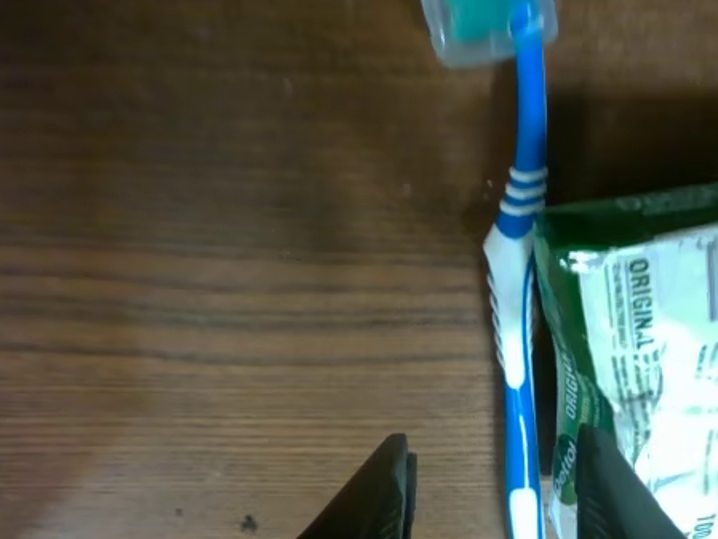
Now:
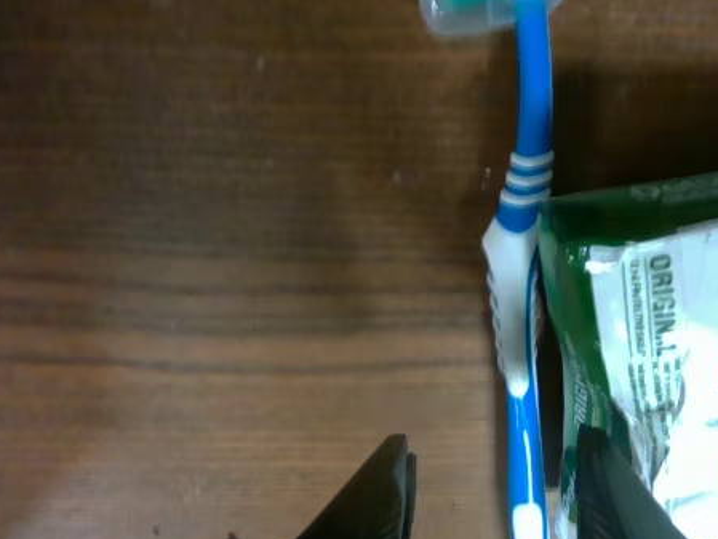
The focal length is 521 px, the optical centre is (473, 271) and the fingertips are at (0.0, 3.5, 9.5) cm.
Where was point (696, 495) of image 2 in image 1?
[675, 476]
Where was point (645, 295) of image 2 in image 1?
[625, 294]
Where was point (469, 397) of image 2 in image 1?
[470, 389]
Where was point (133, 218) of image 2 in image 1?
[170, 222]
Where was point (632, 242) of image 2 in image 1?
[614, 247]
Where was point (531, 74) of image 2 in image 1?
[528, 99]
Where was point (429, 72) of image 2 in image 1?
[437, 95]
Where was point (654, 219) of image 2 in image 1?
[635, 228]
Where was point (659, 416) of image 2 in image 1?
[640, 403]
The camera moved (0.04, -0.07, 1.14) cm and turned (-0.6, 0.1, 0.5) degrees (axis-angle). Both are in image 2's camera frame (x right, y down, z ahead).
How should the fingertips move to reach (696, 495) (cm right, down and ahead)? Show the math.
In image 1: (675, 476)
Lens distortion: small
With the camera's turn undone = (675, 476) rotated by (0.6, -0.1, -0.5) degrees = (675, 468)
Disparity in y = 468 − 495 = -27 px
Pixels from centre = 468 − 271 = 197 px
Depth = (focal length × move down − pixels from centre × move ahead) / disparity = (521 × (-0.07) − 197 × 1.14) / (-27) = (-36.47 − 224.58) / (-27) = -261.05 / (-27) = 9.7 cm
Right of the camera = (x − centre x) × depth / focal length = (696 − 473) × 9.7 / 521 = 4.2 cm
Down from the camera = (y − centre y) × depth / focal length = (495 − 271) × 9.7 / 521 = 4.2 cm
From the fingertips = (right, down, depth) − fingertips = (4.2, 4.2, 9.7) − (0.0, 3.5, 9.5) = (4.2, 0.7, 0.2) cm
Between the fingers? maybe
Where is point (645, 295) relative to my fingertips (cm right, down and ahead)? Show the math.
In image 1: (625, 294)
Lens distortion: small
With the camera's turn undone = (625, 294) rotated by (0.6, -0.1, -0.5) degrees = (624, 287)
Disparity in x = 624 − 645 = -21 px
Pixels from centre = 624 − 473 = 151 px
Depth = (focal length × move right − pixels from centre × move ahead) / disparity = (521 × 0.04 − 151 × 1.14) / (-21) = (20.84 − 172.14) / (-21) = -151.3 / (-21) = 7.2 cm
Right of the camera = (x − centre x) × depth / focal length = (645 − 473) × 7.2 / 521 = 2.4 cm
Down from the camera = (y − centre y) × depth / focal length = (295 − 271) × 7.2 / 521 = 0.3 cm
From the fingertips = (right, down, depth) − fingertips = (2.4, 0.3, 7.2) − (0.0, 3.5, 9.5) = (2.4, -3.2, -2.3) cm
Between the fingers? no
